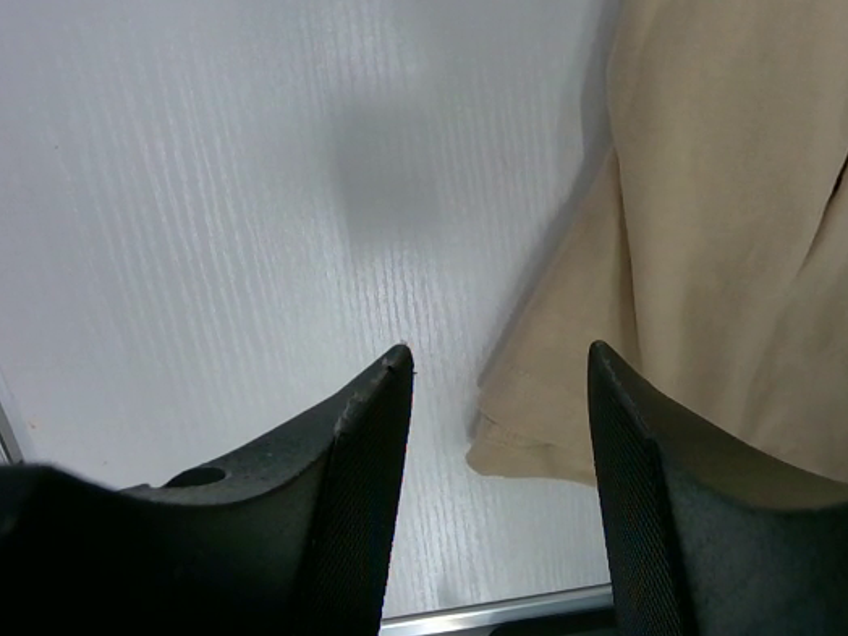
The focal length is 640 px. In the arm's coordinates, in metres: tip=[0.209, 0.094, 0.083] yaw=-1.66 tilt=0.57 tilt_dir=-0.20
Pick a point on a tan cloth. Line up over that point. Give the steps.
Tan cloth: at (788, 243)
Spot straight below the gripper: (479, 262)
Gap right in the picture ≈ 0.113 m
Gap up in the picture ≈ 0.004 m
Picture right, in the arm's axes = (cos(yaw), sin(yaw)) = (cos(-1.66), sin(-1.66)) = (-0.089, -0.996)
Picture up, in the arm's axes = (-sin(yaw), cos(yaw)) = (0.996, -0.089)
Move = gap right × picture right + gap up × picture up = 0.113 × (-0.089, -0.996) + 0.004 × (0.996, -0.089) = (-0.006, -0.113) m
Target = tip + move = (0.209, 0.094) + (-0.006, -0.113) = (0.203, -0.019) m
Length of the move = √((-0.006)² + (-0.113)²) = 0.113 m
Lined up already (within 0.02 m)? 0.113 ≥ 0.02, so no
